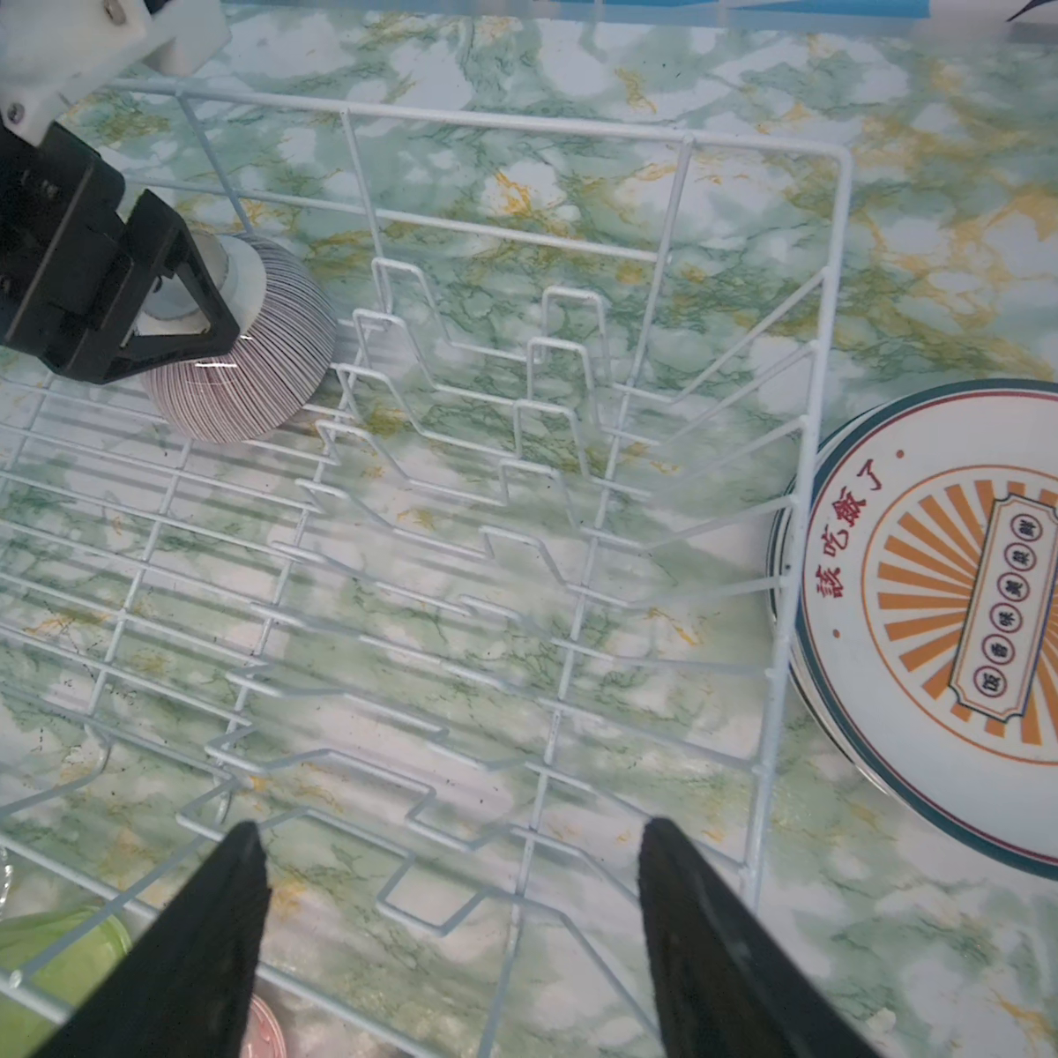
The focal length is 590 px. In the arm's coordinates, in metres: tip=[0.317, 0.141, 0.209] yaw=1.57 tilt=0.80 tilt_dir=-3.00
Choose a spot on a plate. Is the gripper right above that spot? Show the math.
Plate: pixel (1022, 622)
Where the gripper would land: (504, 765)
Error right in the picture ≈ 0.209 m
Error up in the picture ≈ 0.052 m
Picture right, in the arm's axes = (cos(yaw), sin(yaw)) = (cos(1.57), sin(1.57)) = (0.001, 1.000)
Picture up, in the arm's axes = (-sin(yaw), cos(yaw)) = (-1.000, 0.001)
Move = error right * picture right + error up * picture up = 0.209 * (0.001, 1.000) + 0.052 * (-1.000, 0.001) = (-0.052, 0.209) m
Goal = tip + move = (0.317, 0.141) + (-0.052, 0.209) = (0.265, 0.350) m
Length of the move = sqrt((-0.052)^2 + 0.209^2) = 0.215 m
Lined up (within 0.02 m)? 0.215 >= 0.02, so no
